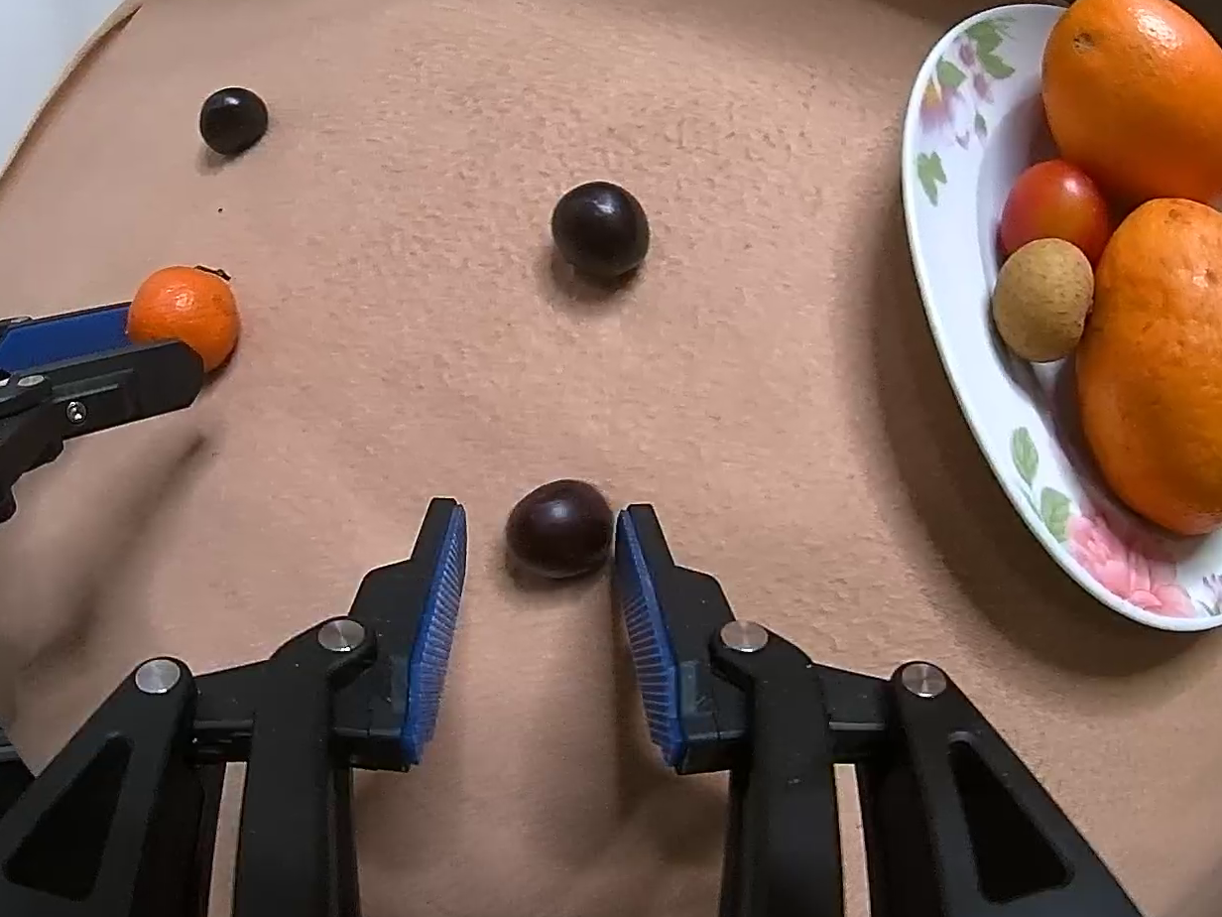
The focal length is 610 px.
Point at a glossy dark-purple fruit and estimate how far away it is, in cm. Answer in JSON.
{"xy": [559, 530], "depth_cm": 12.2}
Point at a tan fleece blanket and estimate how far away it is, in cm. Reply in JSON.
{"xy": [490, 66], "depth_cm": 18.8}
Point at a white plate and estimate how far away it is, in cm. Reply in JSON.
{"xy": [951, 205], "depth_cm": 11.5}
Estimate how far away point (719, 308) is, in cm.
14.5
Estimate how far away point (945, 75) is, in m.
0.119
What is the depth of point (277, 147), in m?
0.204
